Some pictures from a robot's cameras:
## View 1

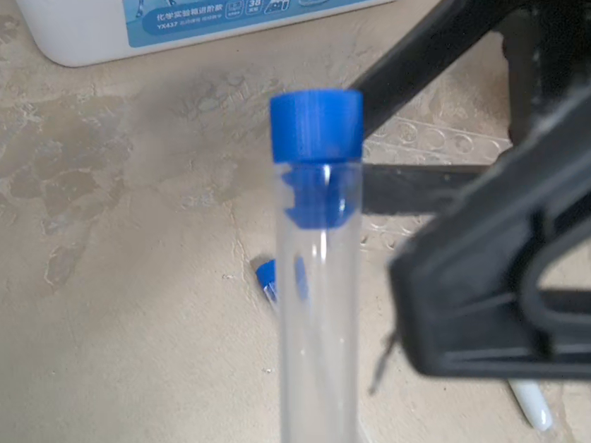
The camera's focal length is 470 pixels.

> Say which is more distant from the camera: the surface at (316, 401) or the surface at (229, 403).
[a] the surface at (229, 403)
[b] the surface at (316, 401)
a
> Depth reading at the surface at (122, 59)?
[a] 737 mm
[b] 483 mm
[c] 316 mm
c
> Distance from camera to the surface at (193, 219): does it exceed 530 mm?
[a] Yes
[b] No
b
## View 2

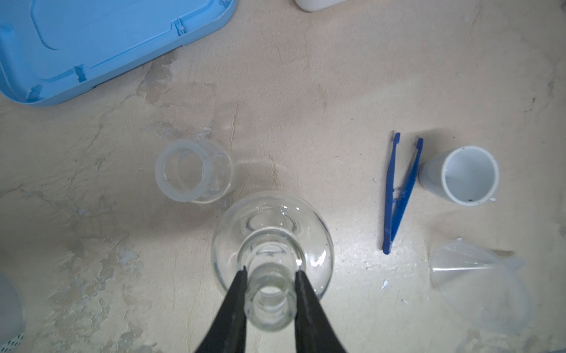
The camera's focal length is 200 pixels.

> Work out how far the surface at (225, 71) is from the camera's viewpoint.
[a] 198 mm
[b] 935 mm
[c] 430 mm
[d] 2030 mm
a
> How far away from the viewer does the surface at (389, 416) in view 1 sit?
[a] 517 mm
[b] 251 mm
b
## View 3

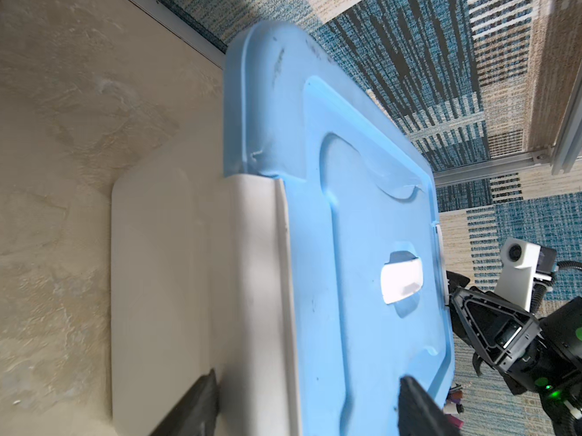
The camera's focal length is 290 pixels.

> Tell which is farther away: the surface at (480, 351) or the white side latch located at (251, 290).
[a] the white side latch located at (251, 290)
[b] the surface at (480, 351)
b
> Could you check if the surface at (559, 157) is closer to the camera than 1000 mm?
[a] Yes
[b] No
a
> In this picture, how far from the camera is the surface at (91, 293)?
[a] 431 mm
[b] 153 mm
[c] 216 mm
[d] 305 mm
c
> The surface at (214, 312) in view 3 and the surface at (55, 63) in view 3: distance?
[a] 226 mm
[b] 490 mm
a
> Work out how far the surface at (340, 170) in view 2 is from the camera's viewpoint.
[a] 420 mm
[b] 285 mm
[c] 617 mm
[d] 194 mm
d
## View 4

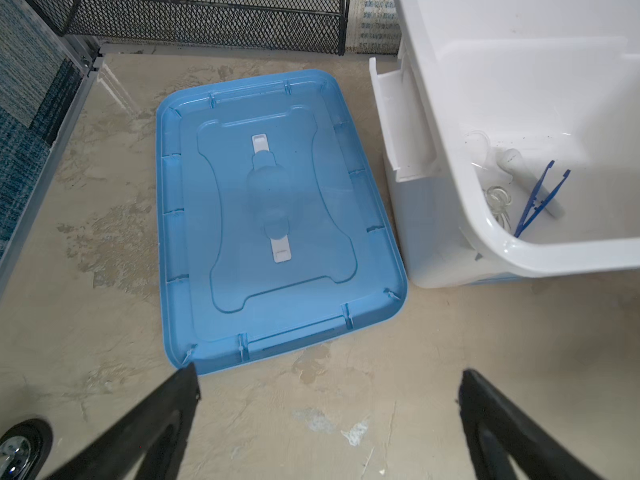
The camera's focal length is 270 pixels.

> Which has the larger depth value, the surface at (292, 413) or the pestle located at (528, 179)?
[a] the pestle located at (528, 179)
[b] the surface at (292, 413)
a
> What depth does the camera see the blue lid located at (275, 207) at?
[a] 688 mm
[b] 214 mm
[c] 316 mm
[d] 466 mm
c
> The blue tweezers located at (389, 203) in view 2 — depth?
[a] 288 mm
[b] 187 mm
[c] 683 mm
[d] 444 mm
b
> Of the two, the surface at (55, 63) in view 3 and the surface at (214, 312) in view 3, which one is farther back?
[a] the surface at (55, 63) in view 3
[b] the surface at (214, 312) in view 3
a
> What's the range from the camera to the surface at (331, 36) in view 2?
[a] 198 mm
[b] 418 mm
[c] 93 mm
a
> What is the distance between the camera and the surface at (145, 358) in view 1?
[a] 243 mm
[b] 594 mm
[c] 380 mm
a
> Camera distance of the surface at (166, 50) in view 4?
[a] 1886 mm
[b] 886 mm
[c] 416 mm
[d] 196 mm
c
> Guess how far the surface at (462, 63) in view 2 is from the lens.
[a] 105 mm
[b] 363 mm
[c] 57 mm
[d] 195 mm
d
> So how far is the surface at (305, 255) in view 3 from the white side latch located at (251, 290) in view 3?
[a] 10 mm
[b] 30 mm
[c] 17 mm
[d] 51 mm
b
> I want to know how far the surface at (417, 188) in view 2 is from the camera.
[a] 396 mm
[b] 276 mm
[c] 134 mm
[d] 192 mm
d
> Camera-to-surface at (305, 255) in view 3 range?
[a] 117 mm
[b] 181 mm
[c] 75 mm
a
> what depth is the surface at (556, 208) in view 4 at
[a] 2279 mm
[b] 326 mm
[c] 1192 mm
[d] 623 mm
b
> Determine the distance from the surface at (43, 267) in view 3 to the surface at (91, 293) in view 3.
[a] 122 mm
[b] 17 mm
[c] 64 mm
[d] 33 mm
d
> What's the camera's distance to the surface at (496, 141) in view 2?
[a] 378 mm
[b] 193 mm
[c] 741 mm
b
